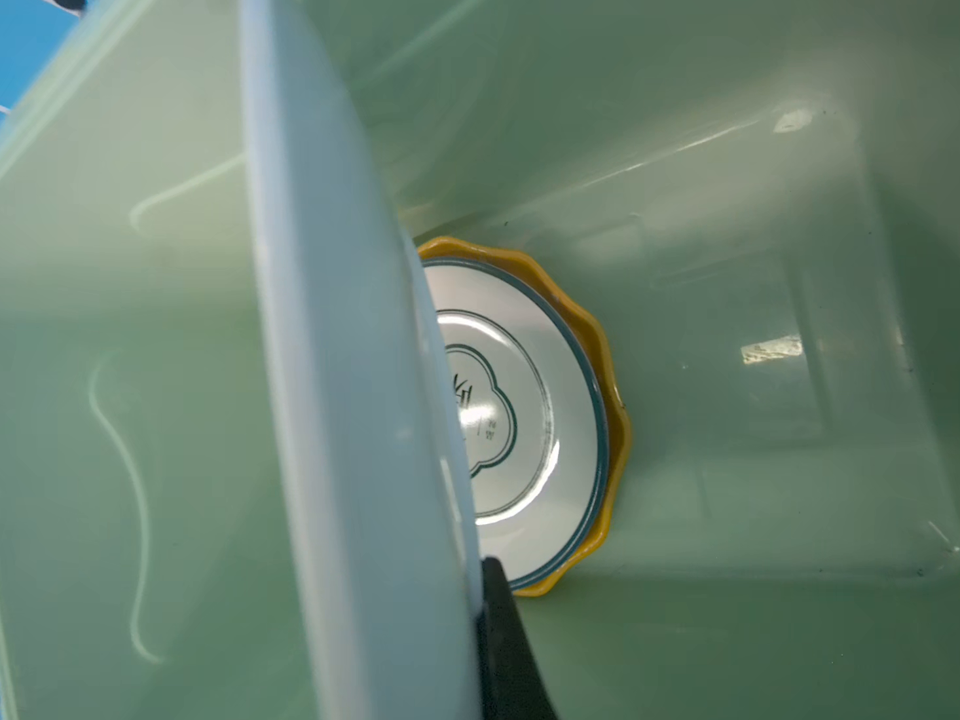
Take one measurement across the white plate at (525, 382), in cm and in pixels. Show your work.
Actual span ≈ 14.0 cm
Opposite edges: (501, 271), (559, 566)
Span in pixels = √((559 - 501)² + (566 - 271)²) = 301 px
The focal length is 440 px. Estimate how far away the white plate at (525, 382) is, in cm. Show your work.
Distance = focal length × actual span / span in pixels = 440 × 14.0 / 301 = 20.5 cm
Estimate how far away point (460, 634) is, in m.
0.069
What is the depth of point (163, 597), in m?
0.201
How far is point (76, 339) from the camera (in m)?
0.190
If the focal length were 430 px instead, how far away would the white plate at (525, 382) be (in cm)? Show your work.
Distance = focal length × actual span / span in pixels = 430 × 14.0 / 301 = 20.0 cm
